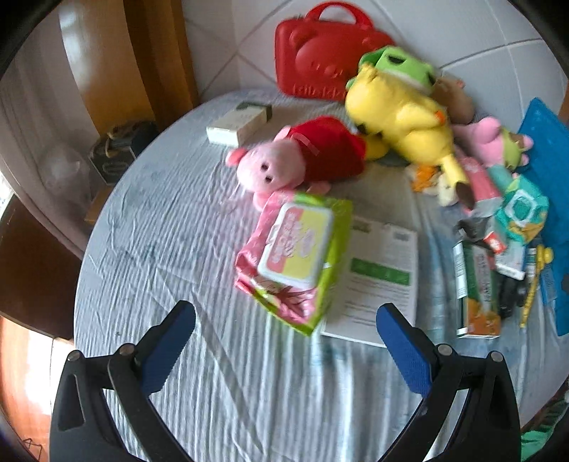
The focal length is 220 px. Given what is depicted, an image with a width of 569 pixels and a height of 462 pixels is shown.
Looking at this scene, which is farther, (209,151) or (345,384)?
(209,151)

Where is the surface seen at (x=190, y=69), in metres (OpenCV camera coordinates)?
(-0.284, -0.520, 0.467)

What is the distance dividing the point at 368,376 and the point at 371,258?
5.43 inches

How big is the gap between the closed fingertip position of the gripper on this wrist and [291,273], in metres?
0.080

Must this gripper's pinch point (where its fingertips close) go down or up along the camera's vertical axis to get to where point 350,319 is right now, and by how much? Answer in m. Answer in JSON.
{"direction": "down", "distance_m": 0.048}

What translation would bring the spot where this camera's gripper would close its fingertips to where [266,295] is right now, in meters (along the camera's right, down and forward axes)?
(-0.017, 0.019, 0.078)

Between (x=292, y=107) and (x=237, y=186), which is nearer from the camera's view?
(x=237, y=186)

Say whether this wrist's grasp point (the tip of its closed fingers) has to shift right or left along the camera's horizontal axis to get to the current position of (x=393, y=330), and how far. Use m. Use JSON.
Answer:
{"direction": "right", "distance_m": 0.052}

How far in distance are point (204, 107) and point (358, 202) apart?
495 millimetres

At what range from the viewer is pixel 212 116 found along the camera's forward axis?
0.460m

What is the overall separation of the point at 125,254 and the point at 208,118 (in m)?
0.373

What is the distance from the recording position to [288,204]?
0.818ft

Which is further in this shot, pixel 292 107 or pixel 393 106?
pixel 292 107

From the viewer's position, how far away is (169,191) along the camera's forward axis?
12.91 inches

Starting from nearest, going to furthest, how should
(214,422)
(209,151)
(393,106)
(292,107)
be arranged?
(214,422), (393,106), (209,151), (292,107)

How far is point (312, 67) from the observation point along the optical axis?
1.255ft

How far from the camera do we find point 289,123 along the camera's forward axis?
42.3 cm

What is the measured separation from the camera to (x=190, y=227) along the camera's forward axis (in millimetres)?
288

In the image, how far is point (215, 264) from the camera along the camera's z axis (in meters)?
0.259

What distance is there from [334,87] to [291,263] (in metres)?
0.465

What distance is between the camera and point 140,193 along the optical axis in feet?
1.083

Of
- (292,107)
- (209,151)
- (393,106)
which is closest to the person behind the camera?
(393,106)

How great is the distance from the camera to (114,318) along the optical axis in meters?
0.216

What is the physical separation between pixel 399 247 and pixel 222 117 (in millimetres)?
399

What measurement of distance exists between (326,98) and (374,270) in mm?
463

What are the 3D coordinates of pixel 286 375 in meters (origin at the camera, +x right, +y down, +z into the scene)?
(0.003, 0.138, 0.194)

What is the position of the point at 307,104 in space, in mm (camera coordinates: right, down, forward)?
(59, -347, 479)
